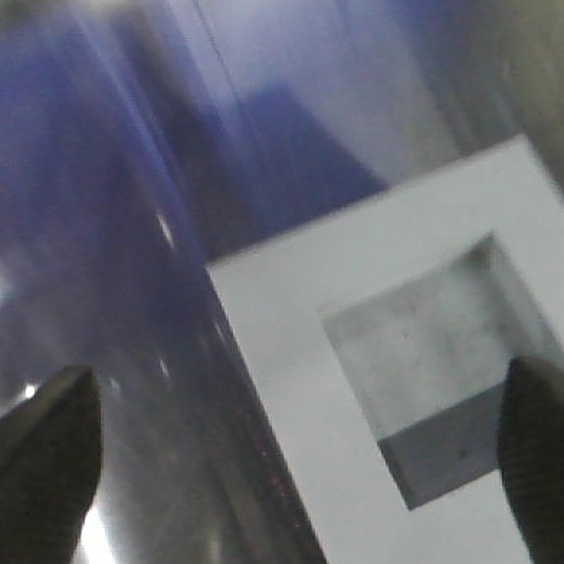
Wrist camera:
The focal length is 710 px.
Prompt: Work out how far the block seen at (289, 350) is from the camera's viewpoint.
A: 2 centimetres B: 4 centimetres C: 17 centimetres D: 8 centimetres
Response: C

